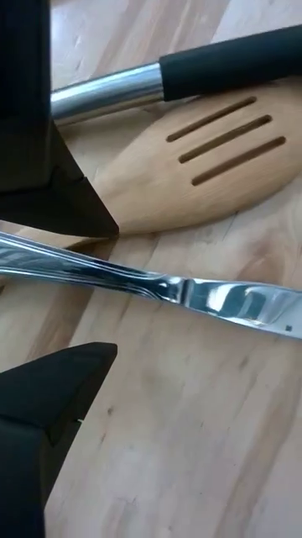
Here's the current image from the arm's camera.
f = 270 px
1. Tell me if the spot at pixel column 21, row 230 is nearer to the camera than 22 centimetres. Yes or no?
Yes.
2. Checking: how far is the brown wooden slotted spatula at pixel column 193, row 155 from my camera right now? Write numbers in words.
Twelve centimetres.
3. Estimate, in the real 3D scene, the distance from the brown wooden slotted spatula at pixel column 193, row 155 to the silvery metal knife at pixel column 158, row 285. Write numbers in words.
Six centimetres.
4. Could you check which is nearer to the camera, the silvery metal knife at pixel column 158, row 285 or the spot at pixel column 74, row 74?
The silvery metal knife at pixel column 158, row 285.
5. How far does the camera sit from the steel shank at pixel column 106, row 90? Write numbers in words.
Thirteen centimetres.
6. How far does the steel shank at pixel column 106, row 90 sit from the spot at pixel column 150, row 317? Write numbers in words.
Eleven centimetres.
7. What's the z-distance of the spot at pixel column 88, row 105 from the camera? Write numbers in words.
Thirteen centimetres.
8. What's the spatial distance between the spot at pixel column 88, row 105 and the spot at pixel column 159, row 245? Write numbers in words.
Eight centimetres.
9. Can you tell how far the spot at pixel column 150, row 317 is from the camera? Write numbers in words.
Twelve centimetres.
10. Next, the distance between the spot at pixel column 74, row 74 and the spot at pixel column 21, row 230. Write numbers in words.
Nine centimetres.
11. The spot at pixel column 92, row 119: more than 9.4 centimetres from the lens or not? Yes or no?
Yes.
